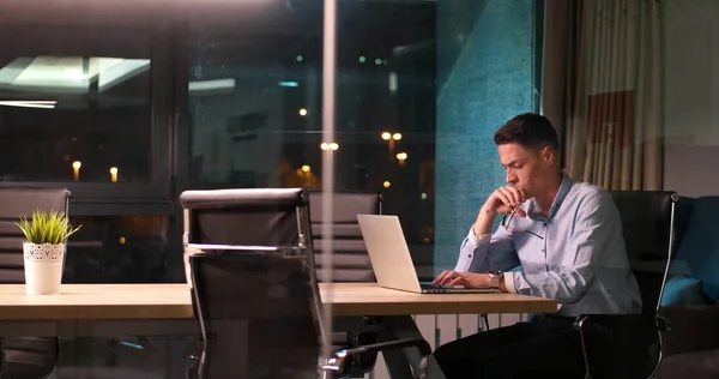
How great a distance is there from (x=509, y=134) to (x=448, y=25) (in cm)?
111

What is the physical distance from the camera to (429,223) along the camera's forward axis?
14.3 feet

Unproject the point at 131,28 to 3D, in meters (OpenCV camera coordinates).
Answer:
(-1.33, -0.94, 5.35)

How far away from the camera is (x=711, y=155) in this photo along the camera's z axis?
347cm

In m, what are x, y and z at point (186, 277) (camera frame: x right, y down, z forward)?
(-0.51, 0.26, 2.71)

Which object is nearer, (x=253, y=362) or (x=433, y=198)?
(x=253, y=362)

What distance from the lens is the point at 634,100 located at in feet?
12.2

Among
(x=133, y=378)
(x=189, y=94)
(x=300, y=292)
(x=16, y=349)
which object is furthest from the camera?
(x=189, y=94)

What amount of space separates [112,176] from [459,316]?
2806 mm

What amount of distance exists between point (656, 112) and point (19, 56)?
355 cm

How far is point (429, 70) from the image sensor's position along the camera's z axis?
4.55 metres

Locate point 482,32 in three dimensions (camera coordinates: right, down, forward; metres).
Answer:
(0.59, -0.75, 4.40)

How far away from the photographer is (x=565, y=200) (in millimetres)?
3293

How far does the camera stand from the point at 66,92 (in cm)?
529

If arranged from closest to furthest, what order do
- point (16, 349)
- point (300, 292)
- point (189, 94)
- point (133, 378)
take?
point (300, 292)
point (16, 349)
point (133, 378)
point (189, 94)

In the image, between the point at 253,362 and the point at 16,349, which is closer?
the point at 253,362

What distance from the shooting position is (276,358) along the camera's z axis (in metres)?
2.65

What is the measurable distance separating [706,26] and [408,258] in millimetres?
1524

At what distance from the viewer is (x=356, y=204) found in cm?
381

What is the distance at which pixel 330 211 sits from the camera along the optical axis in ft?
12.6

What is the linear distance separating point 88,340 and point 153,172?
2079 millimetres

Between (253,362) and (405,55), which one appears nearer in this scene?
(253,362)

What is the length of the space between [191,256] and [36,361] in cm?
123
